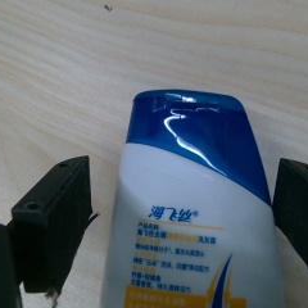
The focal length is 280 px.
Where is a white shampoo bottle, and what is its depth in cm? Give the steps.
Position in the image: (191, 193)
Edges: (116, 198), (270, 198)
Size in the image = 270 - 116 = 154 px
Real size ~ 4.6 cm
Depth = focal length * real size / size in the image = 280 * 4.6 / 154 = 8.4 cm
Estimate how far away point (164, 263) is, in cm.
7.9
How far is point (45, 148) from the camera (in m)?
0.129
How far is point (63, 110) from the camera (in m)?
0.133
